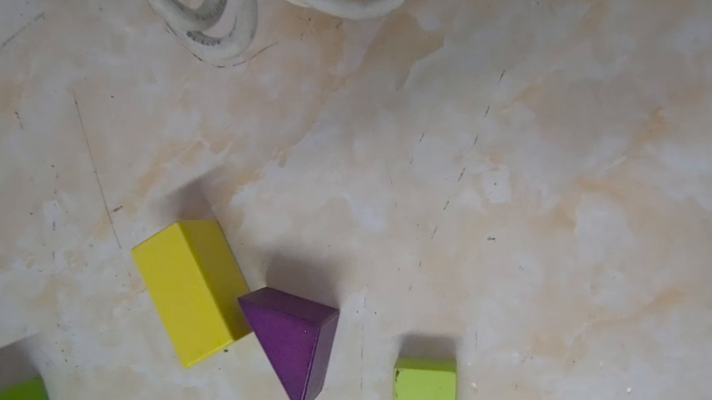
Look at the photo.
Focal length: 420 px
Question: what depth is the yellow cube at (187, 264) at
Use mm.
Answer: 195 millimetres

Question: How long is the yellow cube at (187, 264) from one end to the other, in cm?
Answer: 5.9 centimetres

